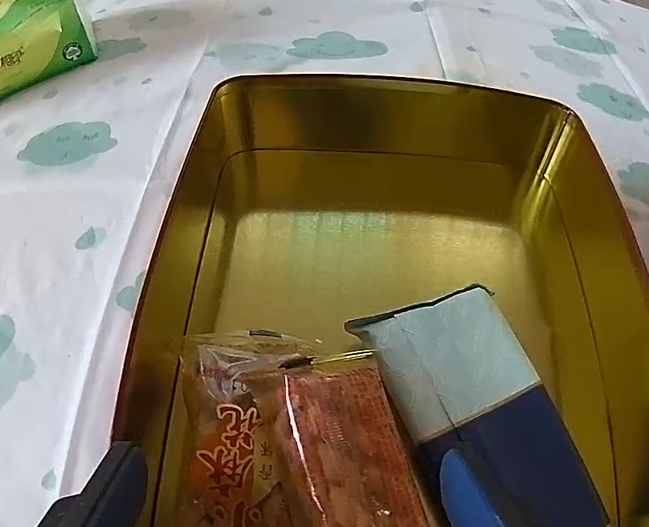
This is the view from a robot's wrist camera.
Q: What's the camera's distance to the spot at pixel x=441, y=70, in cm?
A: 31.4cm
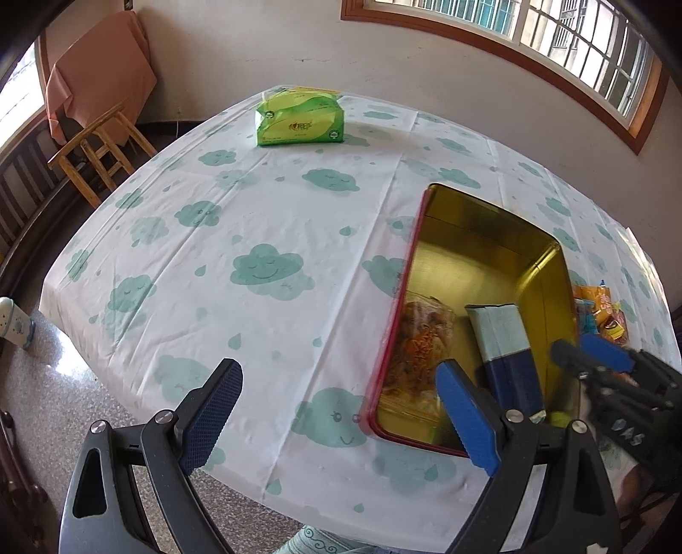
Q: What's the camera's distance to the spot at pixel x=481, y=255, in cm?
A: 25.8cm
